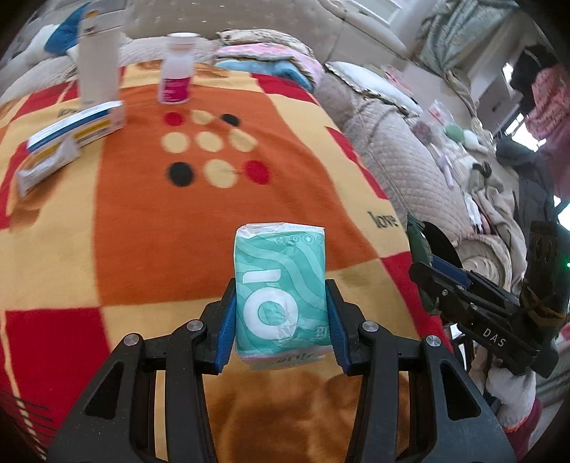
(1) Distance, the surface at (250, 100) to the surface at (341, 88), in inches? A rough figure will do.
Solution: About 41 inches
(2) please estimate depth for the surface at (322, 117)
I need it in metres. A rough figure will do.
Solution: About 0.37 metres
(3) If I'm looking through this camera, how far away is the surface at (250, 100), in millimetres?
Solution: About 313 millimetres
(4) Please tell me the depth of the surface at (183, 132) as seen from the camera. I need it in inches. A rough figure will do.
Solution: About 9 inches
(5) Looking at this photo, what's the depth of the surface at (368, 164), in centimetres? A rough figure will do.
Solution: About 100 centimetres
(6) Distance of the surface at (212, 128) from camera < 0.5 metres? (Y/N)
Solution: Y
